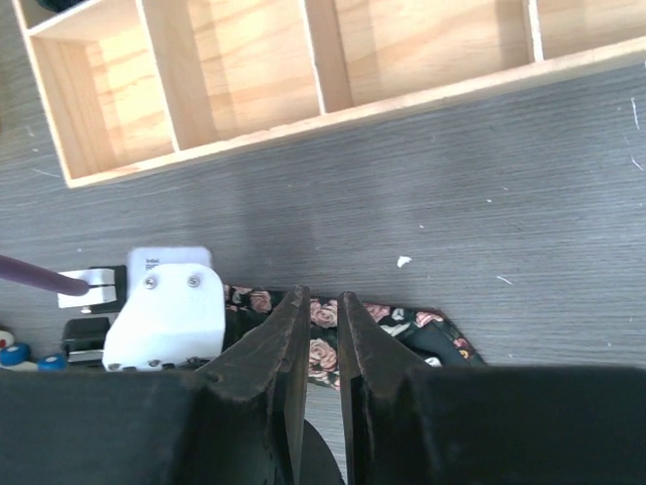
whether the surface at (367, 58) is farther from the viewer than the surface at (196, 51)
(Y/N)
N

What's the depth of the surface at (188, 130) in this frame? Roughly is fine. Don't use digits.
three hundred millimetres

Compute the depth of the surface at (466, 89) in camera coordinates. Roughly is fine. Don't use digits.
two hundred eleven millimetres

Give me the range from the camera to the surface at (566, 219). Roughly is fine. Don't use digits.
two hundred forty-nine millimetres

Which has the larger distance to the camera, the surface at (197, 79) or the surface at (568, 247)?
the surface at (197, 79)

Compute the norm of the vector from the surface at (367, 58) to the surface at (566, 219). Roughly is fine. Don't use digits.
one hundred fifty-four millimetres

